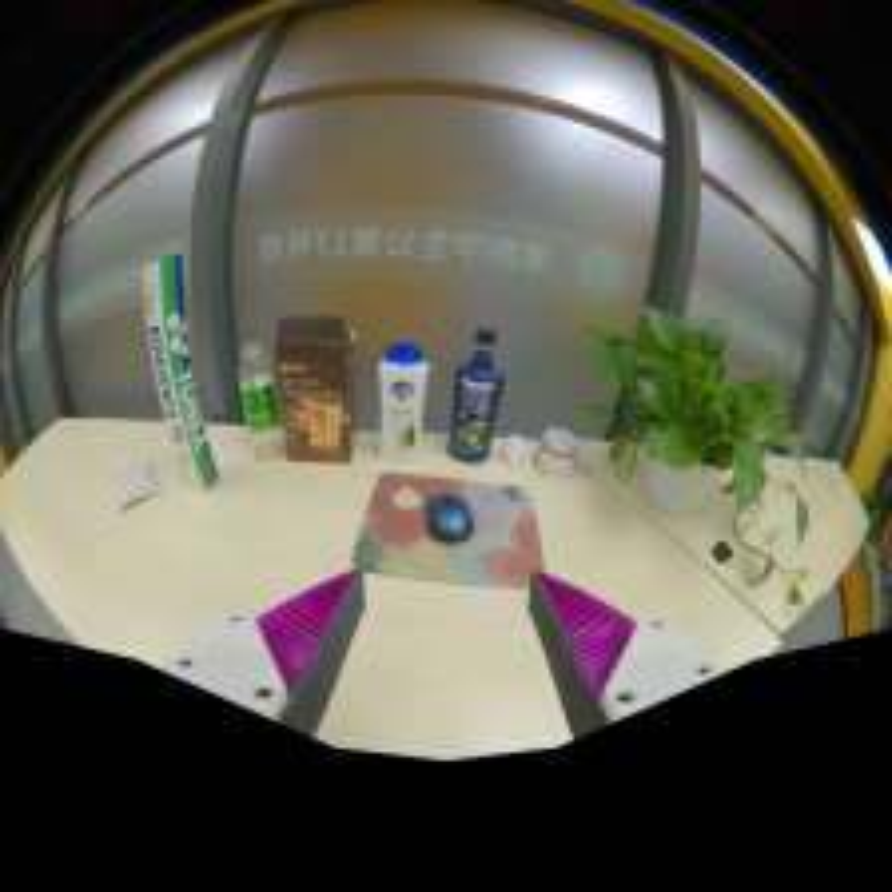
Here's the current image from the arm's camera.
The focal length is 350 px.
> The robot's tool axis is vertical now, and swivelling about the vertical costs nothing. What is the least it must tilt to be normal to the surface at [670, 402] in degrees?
50
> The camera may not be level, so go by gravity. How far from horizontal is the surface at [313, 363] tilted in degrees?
89
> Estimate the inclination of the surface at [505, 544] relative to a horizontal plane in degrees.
1
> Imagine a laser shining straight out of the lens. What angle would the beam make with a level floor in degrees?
33
